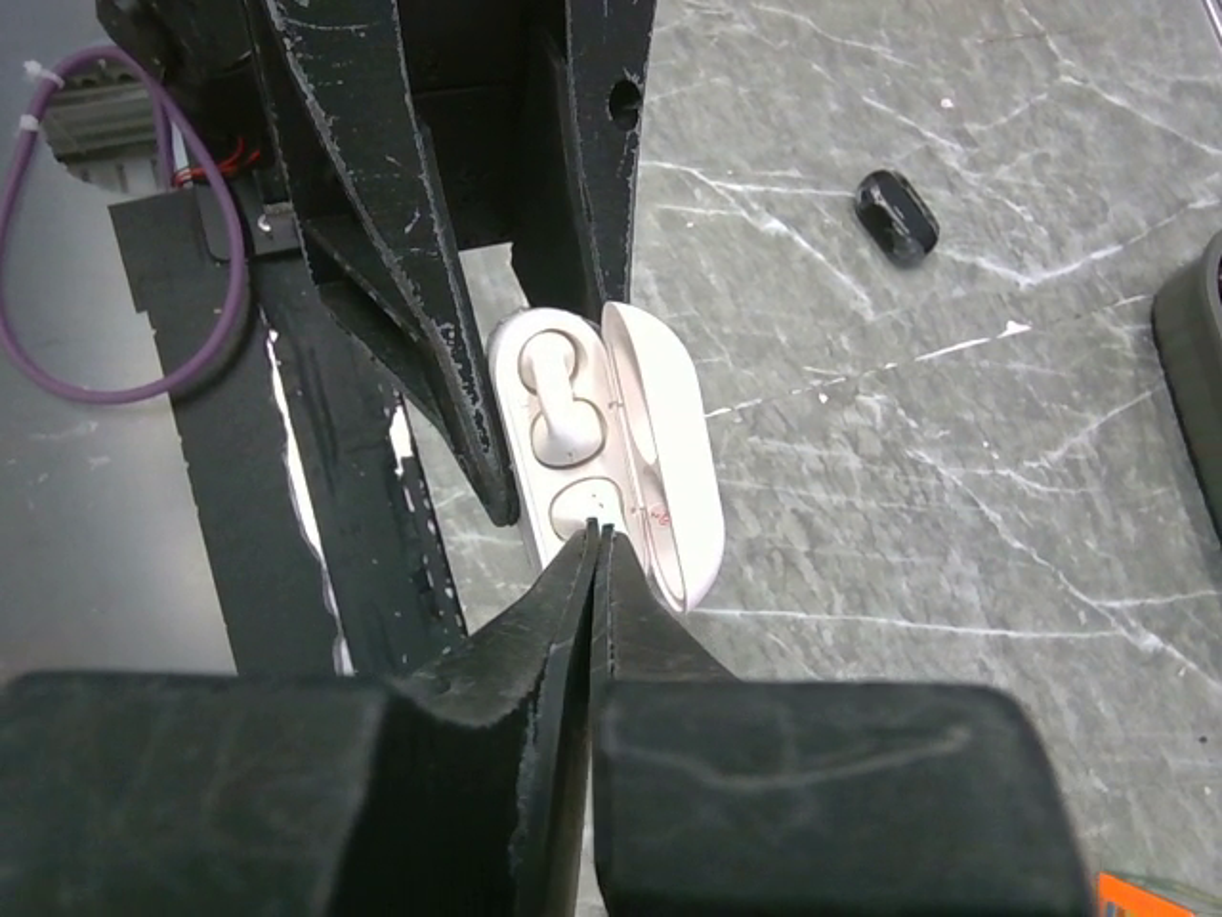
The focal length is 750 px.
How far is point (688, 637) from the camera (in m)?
0.092
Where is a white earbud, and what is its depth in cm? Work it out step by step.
Position in the image: (566, 434)
Edges: (542, 332), (575, 466)
Apparent size = sqrt((575 - 542)^2 + (466 - 332)^2) = 138 px
Physical size ≈ 2.7 cm
Distance = focal length * physical size / apparent size = 750 * 2.7 / 138 = 14.7 cm
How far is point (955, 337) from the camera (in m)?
0.519
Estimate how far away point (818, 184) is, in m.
0.518
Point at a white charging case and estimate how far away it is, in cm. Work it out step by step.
Position in the image: (652, 478)
Edges: (516, 476), (708, 440)
Apparent size = sqrt((708 - 516)^2 + (476 - 440)^2) = 195 px
Physical size ≈ 3.9 cm
Distance = focal length * physical size / apparent size = 750 * 3.9 / 195 = 15.0 cm
